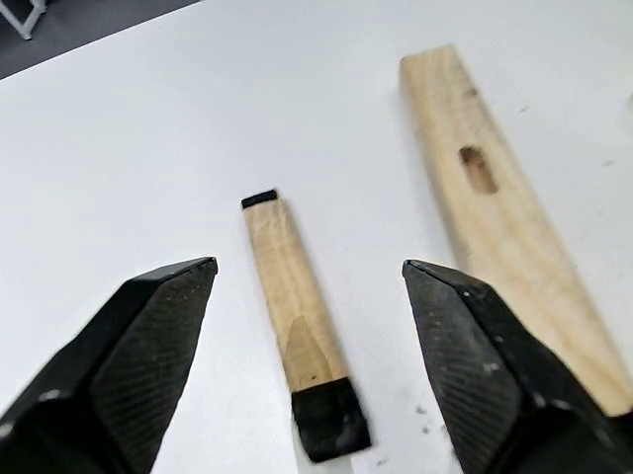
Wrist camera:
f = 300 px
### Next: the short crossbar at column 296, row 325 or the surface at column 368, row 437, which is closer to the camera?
The surface at column 368, row 437.

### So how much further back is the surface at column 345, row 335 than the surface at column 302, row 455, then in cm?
2.0 cm.

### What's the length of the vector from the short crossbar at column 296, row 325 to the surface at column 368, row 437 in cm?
5.6 cm.

